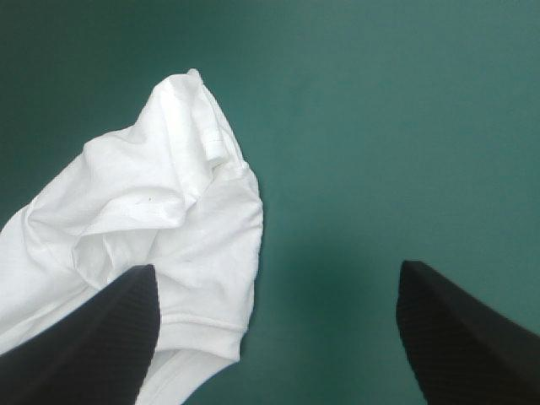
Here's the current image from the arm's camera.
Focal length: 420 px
deeper of the surface at (x=414, y=321) and the surface at (x=151, y=18)	surface at (x=151, y=18)
the surface at (x=98, y=176) depth from viewpoint (millimeters)	270
the surface at (x=481, y=293) depth from viewpoint (millimeters)	275
the surface at (x=26, y=55) depth from viewpoint (millimeters)	337
the surface at (x=101, y=77) observed depth (millimeters)	327
the surface at (x=326, y=169) depth (millimeters)	297
